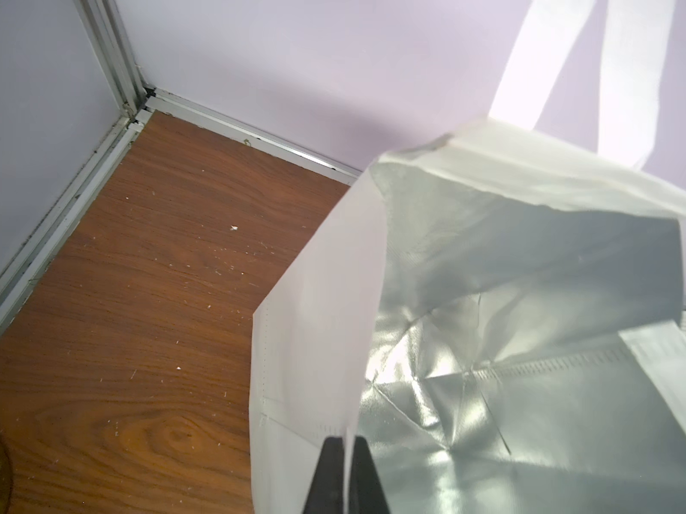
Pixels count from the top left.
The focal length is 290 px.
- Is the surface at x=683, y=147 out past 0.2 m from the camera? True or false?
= True
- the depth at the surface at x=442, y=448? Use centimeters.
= 28.3
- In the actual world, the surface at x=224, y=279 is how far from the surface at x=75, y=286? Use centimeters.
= 14.9
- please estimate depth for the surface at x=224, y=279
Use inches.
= 14.0
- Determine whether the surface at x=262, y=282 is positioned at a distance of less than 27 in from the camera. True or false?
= True
